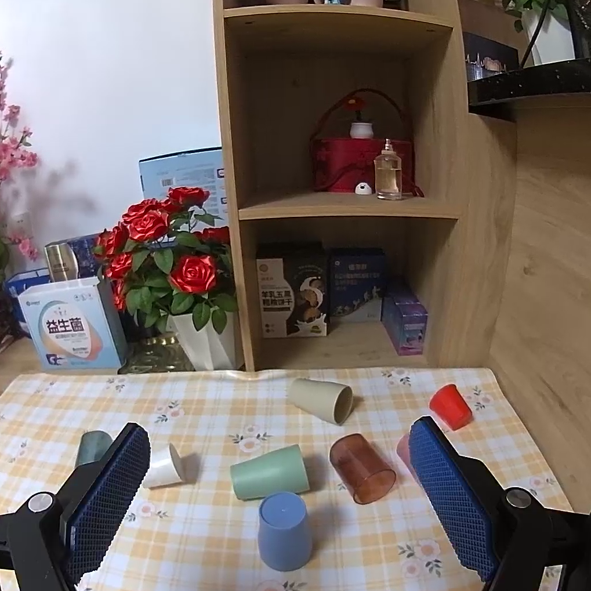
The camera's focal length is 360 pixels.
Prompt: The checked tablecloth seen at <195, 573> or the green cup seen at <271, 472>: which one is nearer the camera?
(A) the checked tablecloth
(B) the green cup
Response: A

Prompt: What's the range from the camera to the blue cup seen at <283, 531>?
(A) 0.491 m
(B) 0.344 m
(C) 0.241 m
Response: B

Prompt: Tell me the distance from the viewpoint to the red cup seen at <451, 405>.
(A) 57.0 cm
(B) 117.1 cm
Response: A

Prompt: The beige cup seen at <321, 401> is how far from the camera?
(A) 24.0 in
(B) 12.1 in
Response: A

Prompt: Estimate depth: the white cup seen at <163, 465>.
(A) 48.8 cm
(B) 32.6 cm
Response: A

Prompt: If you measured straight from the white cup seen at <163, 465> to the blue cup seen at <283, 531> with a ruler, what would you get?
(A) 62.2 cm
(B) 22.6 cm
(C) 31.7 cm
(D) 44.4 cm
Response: B

